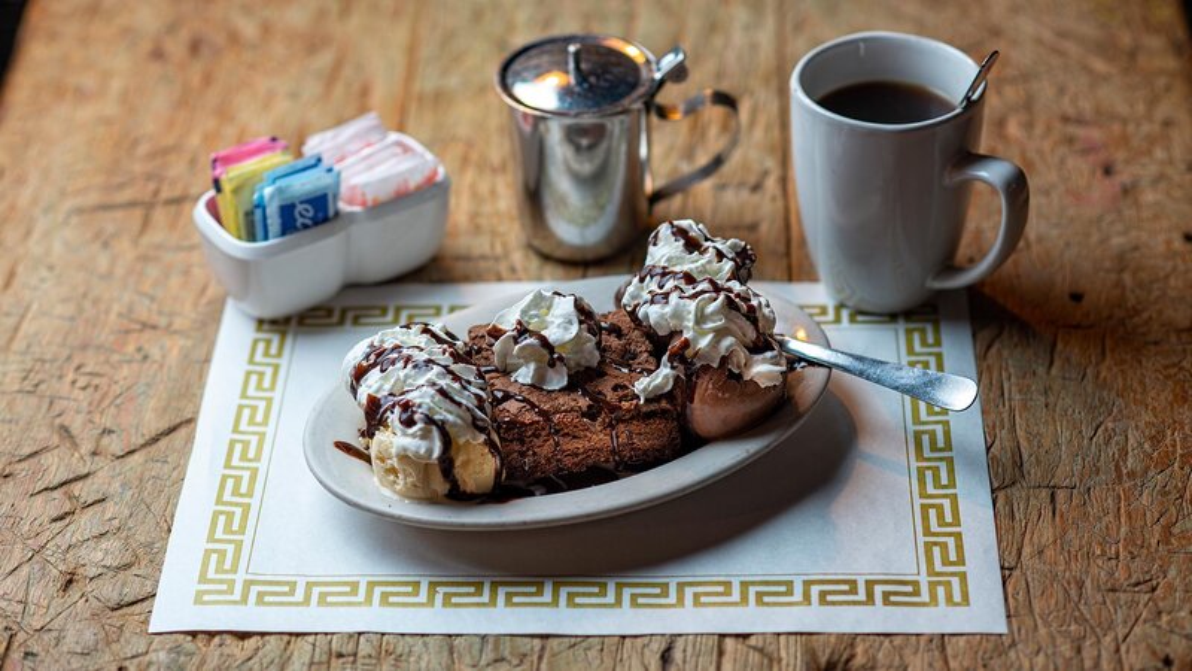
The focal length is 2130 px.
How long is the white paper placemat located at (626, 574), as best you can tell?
0.35 m
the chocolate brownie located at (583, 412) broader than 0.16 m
no
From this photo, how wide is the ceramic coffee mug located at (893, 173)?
0.11 m
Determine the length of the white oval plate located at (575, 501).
0.22 m
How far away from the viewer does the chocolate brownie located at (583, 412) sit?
0.93 m
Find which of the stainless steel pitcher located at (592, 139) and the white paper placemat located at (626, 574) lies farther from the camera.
the stainless steel pitcher
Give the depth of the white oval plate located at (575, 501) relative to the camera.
0.90 m
